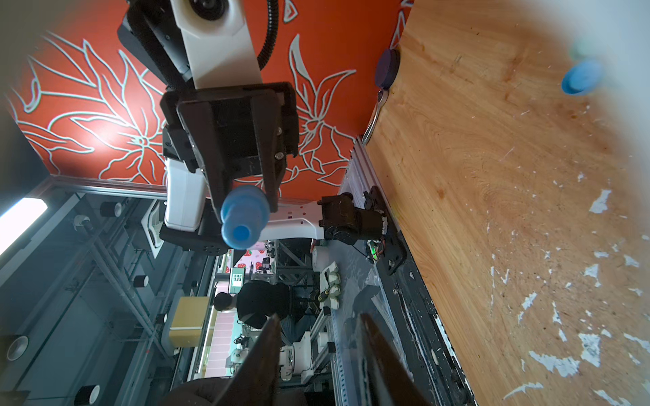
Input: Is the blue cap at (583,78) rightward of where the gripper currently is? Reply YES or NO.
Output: YES
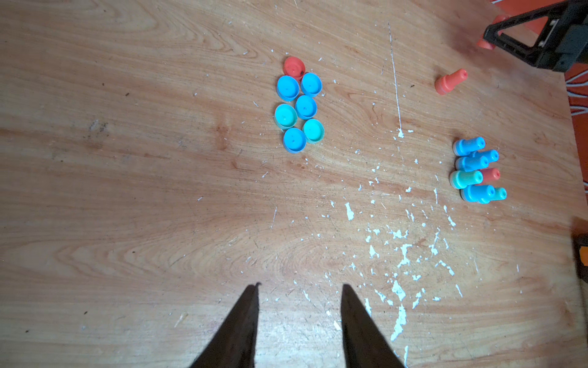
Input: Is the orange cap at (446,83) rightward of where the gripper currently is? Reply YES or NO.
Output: YES
